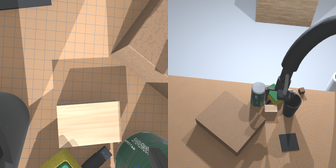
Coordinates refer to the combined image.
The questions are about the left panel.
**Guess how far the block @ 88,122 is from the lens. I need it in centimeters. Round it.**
It's 17 cm away.

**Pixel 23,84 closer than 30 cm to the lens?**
yes

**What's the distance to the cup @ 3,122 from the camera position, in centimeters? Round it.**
I'd estimate 8 cm.

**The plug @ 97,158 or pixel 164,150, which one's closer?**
The closer one is pixel 164,150.

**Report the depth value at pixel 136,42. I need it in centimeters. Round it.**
14 cm, roughly.

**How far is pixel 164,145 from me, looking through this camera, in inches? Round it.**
I'd say 6 in.

